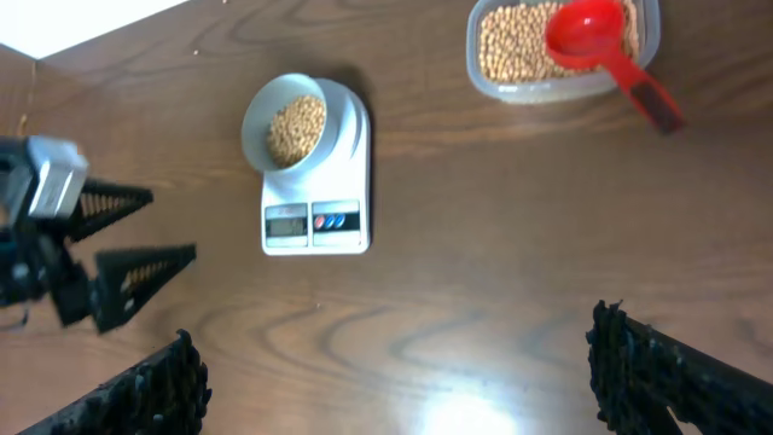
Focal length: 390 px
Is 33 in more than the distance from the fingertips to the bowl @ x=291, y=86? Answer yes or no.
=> yes
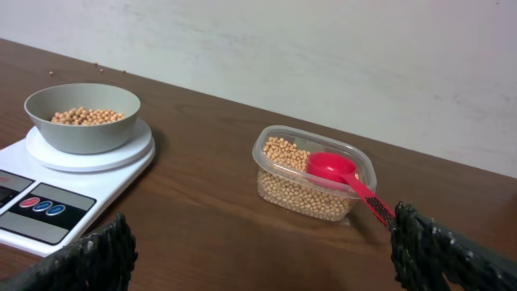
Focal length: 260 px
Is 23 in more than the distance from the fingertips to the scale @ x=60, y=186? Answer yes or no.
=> yes
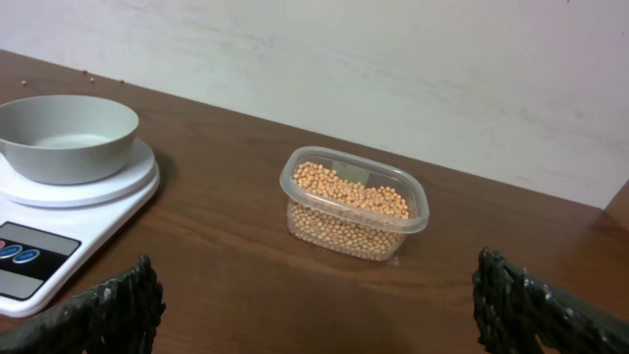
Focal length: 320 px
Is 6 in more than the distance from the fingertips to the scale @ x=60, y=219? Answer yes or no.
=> no
